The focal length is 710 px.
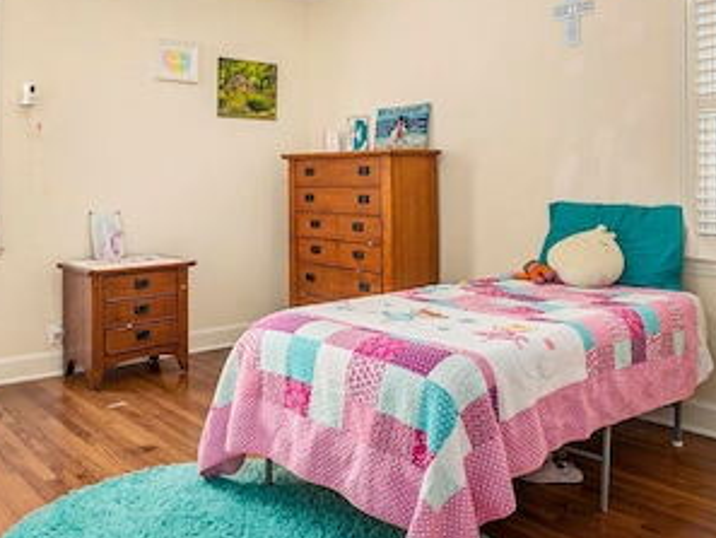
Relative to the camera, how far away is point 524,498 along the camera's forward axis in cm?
302

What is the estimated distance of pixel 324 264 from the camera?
16.2 feet

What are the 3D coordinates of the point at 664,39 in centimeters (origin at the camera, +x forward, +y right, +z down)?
(371, 155, -119)

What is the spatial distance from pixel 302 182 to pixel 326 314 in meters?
2.43

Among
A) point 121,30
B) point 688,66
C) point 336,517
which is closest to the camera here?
point 336,517

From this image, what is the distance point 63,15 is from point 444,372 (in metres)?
3.56

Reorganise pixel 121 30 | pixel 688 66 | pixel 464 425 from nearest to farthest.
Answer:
pixel 464 425, pixel 688 66, pixel 121 30

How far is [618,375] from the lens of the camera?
2926 millimetres

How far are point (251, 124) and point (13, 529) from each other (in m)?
3.56

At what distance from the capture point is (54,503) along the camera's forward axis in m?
2.70

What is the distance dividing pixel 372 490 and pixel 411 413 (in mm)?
282

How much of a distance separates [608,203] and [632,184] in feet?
0.51

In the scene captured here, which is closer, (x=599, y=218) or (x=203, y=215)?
(x=599, y=218)

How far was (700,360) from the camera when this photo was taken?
346cm

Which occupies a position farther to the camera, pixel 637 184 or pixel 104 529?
pixel 637 184

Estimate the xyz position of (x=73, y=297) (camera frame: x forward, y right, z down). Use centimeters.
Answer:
(433, -181, 18)

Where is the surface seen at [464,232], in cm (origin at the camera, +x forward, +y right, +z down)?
(468, 66, -25)

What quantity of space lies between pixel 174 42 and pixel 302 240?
170 cm

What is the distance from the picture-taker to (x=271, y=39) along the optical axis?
5407mm

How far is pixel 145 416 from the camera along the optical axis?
3.77m

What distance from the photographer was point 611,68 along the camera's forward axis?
391 centimetres

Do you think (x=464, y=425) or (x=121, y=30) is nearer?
(x=464, y=425)

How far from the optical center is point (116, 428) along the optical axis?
357 centimetres
